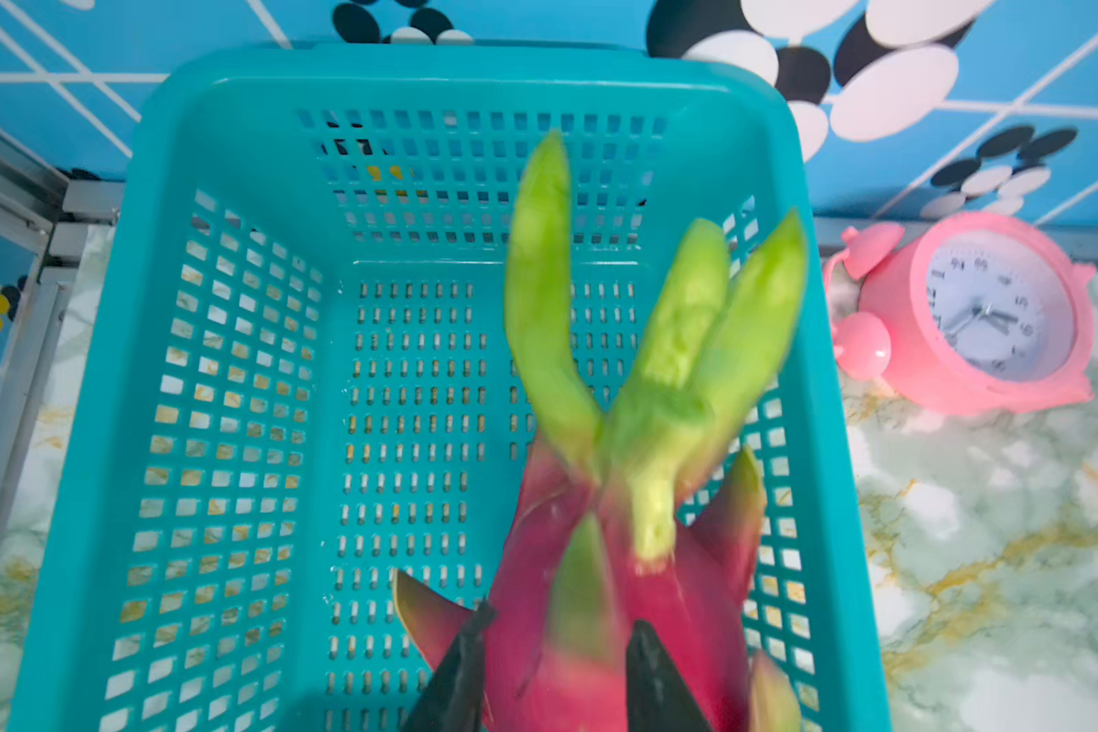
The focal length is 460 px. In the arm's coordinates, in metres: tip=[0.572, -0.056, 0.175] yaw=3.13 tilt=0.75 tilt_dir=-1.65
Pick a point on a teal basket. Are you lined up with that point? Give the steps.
Teal basket: pixel (304, 421)
Where the gripper would land if lowered vertically: (528, 573)
Offset right in the image ≈ -0.123 m
Offset up in the image ≈ 0.074 m
Image right, in the arm's axes = (cos(yaw), sin(yaw)) = (cos(3.13), sin(3.13)) = (-1.000, 0.012)
Image up, in the arm's axes = (-sin(yaw), cos(yaw)) = (-0.012, -1.000)
Move = offset right × image right + offset up × image up = -0.123 × (-1.000, 0.012) + 0.074 × (-0.012, -1.000) = (0.122, -0.075) m
Goal = tip + move = (0.572, -0.056) + (0.122, -0.075) = (0.694, -0.131) m
Distance to move = √(0.122² + (-0.075)²) = 0.143 m
Lined up (within 0.02 m)? 0.143 ≥ 0.02, so no
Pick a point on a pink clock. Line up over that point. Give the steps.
Pink clock: pixel (973, 319)
Where the gripper would land if lowered vertically: (528, 573)
Offset right in the image ≈ 0.247 m
Offset up in the image ≈ 0.127 m
Image right, in the arm's axes = (cos(yaw), sin(yaw)) = (cos(3.13), sin(3.13)) = (-1.000, 0.012)
Image up, in the arm's axes = (-sin(yaw), cos(yaw)) = (-0.012, -1.000)
Move = offset right × image right + offset up × image up = 0.247 × (-1.000, 0.012) + 0.127 × (-0.012, -1.000) = (-0.249, -0.124) m
Goal = tip + move = (0.572, -0.056) + (-0.249, -0.124) = (0.323, -0.180) m
Distance to move = √((-0.249)² + (-0.124)²) = 0.278 m
Lined up to begin with (within 0.02 m)? 0.278 ≥ 0.02, so no
